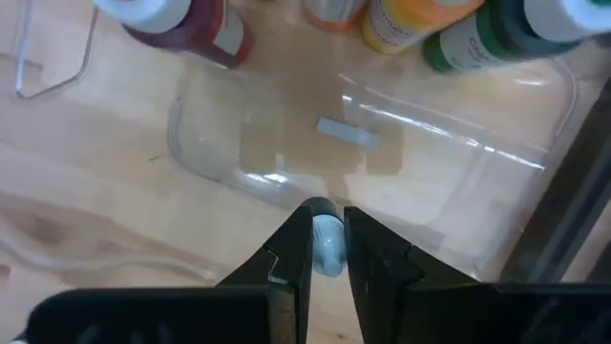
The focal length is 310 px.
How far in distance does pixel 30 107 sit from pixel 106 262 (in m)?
0.113

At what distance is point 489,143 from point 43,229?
0.305 m

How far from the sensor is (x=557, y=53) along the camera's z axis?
0.107 meters

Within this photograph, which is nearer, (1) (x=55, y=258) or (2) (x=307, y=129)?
(2) (x=307, y=129)

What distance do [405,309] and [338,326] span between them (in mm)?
181

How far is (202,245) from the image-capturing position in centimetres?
21.3

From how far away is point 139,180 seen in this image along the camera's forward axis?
0.672 feet

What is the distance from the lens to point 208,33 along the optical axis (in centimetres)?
11.9

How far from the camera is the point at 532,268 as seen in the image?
0.629ft

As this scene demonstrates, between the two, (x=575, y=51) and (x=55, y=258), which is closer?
(x=575, y=51)

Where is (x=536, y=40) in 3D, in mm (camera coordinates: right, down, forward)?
(79, -44, 104)

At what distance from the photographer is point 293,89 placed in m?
0.190

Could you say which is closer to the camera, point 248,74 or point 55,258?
point 248,74

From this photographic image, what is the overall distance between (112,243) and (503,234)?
267mm

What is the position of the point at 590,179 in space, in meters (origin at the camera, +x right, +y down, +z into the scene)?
(0.165, 0.005, 0.176)

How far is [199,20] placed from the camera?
0.355ft

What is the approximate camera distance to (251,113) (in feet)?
0.635
